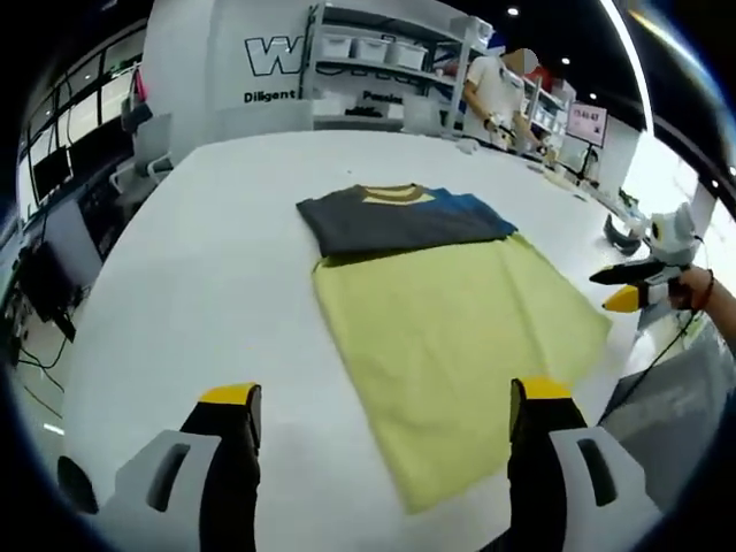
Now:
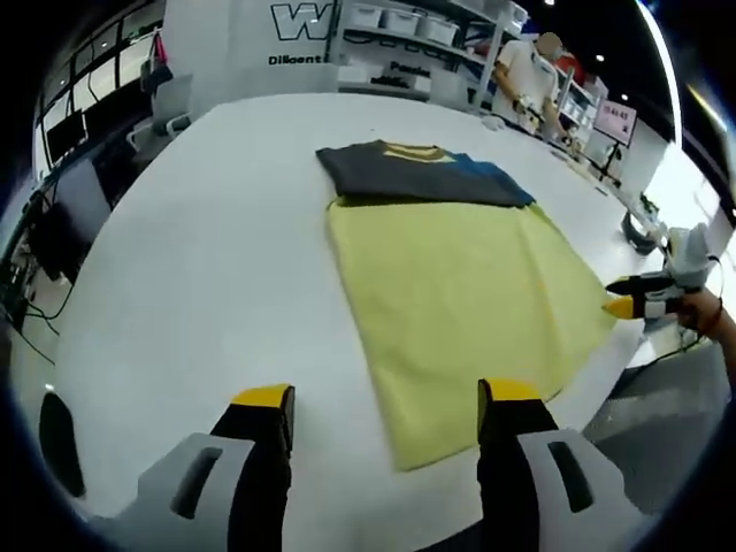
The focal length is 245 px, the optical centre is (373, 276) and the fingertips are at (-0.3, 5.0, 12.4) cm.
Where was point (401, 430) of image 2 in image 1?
[406, 480]
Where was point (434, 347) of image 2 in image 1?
[430, 401]
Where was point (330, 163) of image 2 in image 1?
[312, 219]
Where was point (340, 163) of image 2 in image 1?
[323, 219]
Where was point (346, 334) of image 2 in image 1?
[347, 399]
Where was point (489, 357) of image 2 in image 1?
[483, 400]
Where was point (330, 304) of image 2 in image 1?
[328, 372]
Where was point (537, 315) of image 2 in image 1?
[526, 349]
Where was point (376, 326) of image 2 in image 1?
[374, 388]
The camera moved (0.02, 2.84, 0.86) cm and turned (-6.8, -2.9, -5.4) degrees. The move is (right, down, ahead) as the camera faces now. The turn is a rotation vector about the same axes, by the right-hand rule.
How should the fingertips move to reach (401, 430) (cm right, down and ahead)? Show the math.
Same point in image 1: (406, 480)
Lens distortion: too large to triangulate
Depth ≈ 12.3 cm
Right of the camera ≈ 1.7 cm
Down from the camera ≈ 9.1 cm
Offset = (right, down, depth) − fingertips = (1.7, 9.1, 12.3) − (-0.3, 5.0, 12.4) = (2.0, 4.1, -0.1) cm
Between the fingers? no
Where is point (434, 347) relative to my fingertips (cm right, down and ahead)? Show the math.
Same point in image 1: (430, 401)
Lens distortion: too large to triangulate
Depth ≈ 16.2 cm
Right of the camera ≈ 4.2 cm
Down from the camera ≈ 5.0 cm
Offset = (right, down, depth) − fingertips = (4.2, 5.0, 16.2) − (-0.3, 5.0, 12.4) = (4.5, 0.0, 3.8) cm
Between the fingers? no
